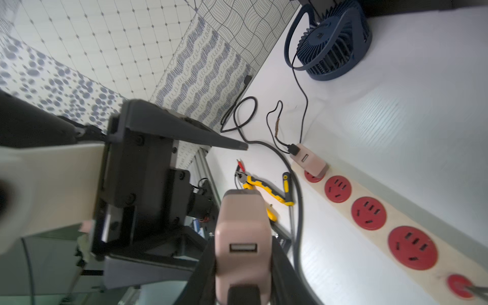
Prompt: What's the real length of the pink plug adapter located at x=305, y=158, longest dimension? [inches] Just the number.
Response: 2.1

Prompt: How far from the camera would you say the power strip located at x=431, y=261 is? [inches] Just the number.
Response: 6.4

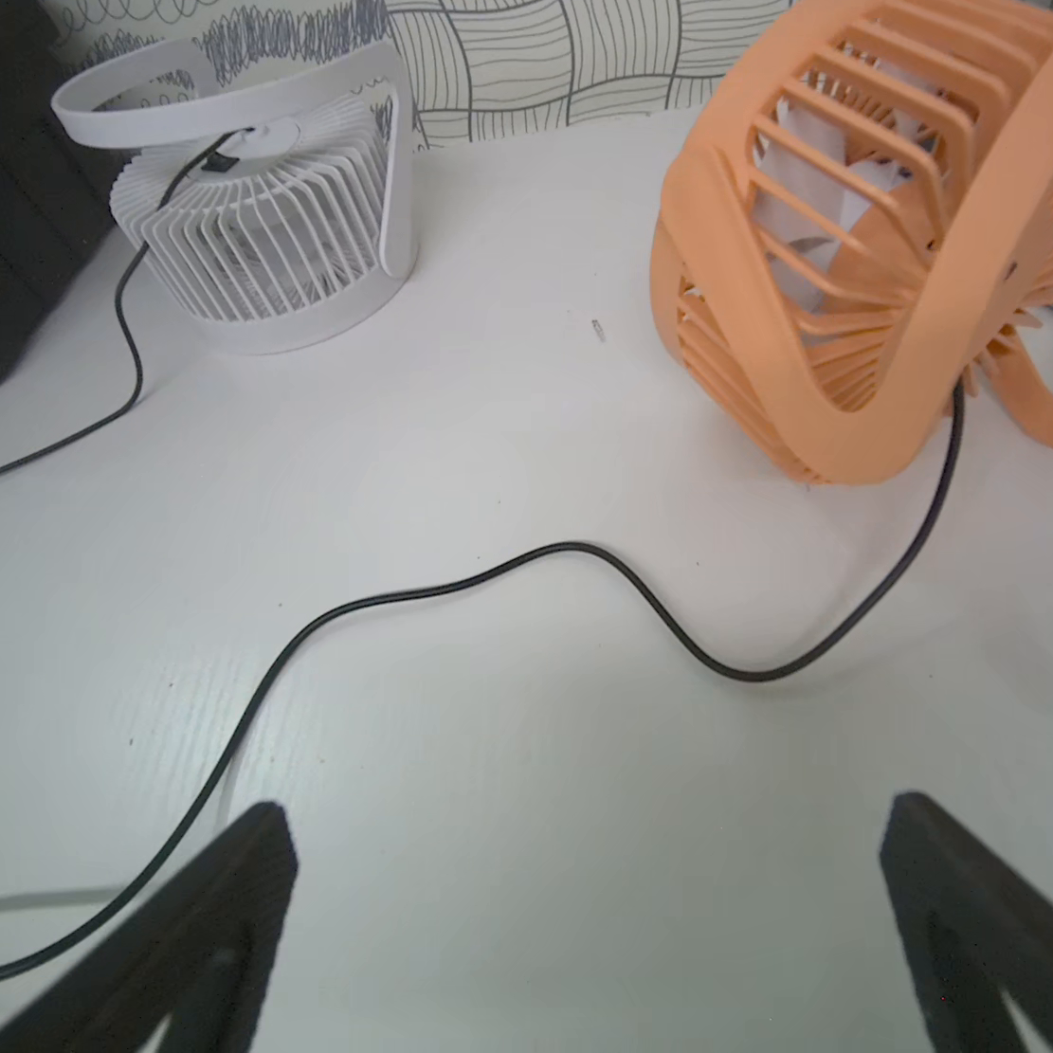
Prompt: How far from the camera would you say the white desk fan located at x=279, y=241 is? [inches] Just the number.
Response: 11.5

